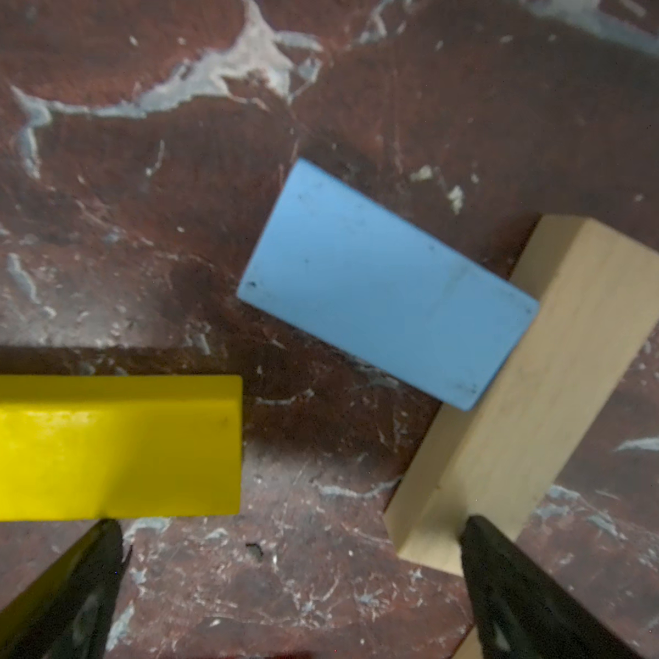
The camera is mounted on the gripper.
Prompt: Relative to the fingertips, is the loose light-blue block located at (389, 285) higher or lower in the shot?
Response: In the shot, the loose light-blue block located at (389, 285) appears higher than the fingertips.

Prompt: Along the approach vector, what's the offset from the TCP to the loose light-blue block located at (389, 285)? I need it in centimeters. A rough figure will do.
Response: Approximately 1cm.

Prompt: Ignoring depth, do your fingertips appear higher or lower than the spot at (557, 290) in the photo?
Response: In the photo, the fingertips appear lower than the spot at (557, 290).

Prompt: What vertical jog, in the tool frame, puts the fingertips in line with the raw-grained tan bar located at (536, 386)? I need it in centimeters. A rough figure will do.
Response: In the gripper's frame, the vertical correction needed to align with the raw-grained tan bar located at (536, 386) is 4cm up.

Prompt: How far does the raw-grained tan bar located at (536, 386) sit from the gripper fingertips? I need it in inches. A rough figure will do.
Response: About 3in from the raw-grained tan bar located at (536, 386).

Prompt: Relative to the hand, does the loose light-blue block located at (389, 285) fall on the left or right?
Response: I'd say right.

